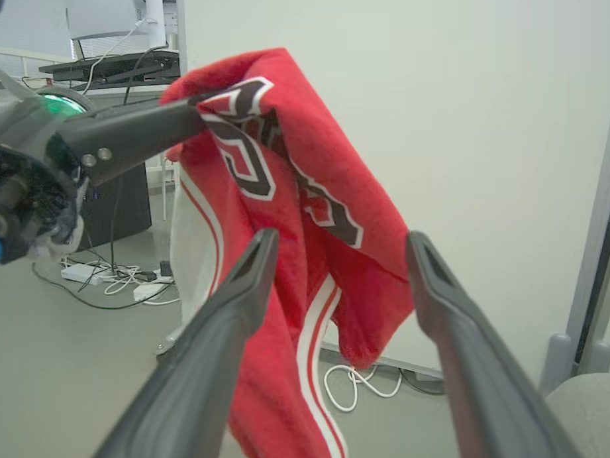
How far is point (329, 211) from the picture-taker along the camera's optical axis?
0.446 feet

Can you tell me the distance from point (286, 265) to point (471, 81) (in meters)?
0.628

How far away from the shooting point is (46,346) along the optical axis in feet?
3.441

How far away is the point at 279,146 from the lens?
121mm

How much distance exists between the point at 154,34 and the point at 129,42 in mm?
124

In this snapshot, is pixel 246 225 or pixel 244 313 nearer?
pixel 244 313

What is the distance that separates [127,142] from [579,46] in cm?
70.9

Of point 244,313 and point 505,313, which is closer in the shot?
point 244,313

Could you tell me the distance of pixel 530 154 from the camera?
56.6cm

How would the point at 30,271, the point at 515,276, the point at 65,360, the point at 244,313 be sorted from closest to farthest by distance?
the point at 244,313, the point at 515,276, the point at 65,360, the point at 30,271

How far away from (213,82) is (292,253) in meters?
0.081

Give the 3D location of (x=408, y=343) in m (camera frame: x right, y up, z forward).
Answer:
(0.256, -0.283, 0.781)

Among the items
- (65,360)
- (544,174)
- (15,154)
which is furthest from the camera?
(65,360)

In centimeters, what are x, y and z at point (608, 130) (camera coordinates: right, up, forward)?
(53.7, 17.6, 50.0)

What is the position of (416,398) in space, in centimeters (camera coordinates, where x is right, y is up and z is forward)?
(27.6, -42.4, 78.6)

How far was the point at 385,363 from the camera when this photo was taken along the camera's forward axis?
0.824 meters

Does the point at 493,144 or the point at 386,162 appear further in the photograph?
the point at 386,162

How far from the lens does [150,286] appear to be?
4.520 ft

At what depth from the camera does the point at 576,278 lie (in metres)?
0.581

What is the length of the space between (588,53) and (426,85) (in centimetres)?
28.3

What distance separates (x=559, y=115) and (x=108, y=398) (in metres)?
1.170

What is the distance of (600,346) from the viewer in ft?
1.911

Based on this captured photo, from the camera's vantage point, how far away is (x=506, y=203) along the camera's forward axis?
1.994 ft
